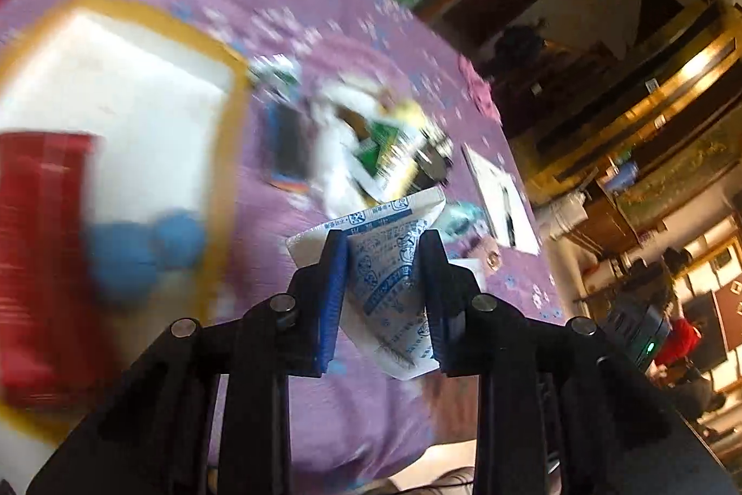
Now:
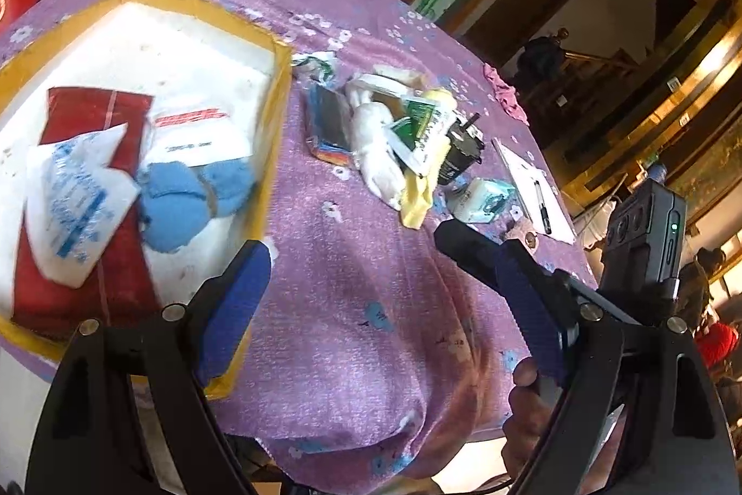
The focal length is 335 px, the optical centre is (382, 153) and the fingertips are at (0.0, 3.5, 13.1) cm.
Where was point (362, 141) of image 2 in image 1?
[321, 168]
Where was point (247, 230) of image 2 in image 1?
[199, 280]
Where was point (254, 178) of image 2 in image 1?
[207, 221]
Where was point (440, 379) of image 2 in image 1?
[393, 414]
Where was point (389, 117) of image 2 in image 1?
[351, 139]
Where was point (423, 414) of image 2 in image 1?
[378, 446]
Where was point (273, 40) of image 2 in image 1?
[229, 53]
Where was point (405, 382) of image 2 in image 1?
[360, 420]
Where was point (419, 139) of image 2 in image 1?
[382, 166]
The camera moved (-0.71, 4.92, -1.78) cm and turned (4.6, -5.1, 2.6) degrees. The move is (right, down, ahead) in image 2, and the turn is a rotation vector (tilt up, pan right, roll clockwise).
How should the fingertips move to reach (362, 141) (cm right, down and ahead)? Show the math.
Match in image 1: (321, 168)
Lens distortion: small
With the camera's turn undone = (321, 168) rotated by (-4.6, 5.1, -2.6) degrees = (352, 197)
Shift in y = 197 − 141 = 56 px
Pixels from centre = 197 − 153 = 44 px
Depth = (focal length × move down − pixels from centre × move ahead) / shift = (335 × 4.92 − 44 × (-1.78)) / 56 = (1648.2 − (-78.32)) / 56 = 1726.52 / 56 = 30.8 cm
Right of the camera = (x − centre x) × depth / focal length = (362 − 382) × 30.8 / 335 = -1.8 cm
Down from the camera = (y − centre y) × depth / focal length = (141 − 153) × 30.8 / 335 = -1.1 cm
From the fingertips = (right, down, depth) − fingertips = (-1.8, -1.1, 30.8) − (0.0, 3.5, 13.1) = (-1.8, -4.6, 17.7) cm
Between the fingers? no
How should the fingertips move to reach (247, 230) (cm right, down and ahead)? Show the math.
Match in image 1: (199, 280)
Lens distortion: too large to triangulate
Depth ≈ 15.9 cm
Right of the camera ≈ -6.9 cm
Down from the camera ≈ 3.9 cm
From the fingertips = (right, down, depth) − fingertips = (-6.9, 3.9, 15.9) − (0.0, 3.5, 13.1) = (-6.9, 0.4, 2.8) cm
Between the fingers? no
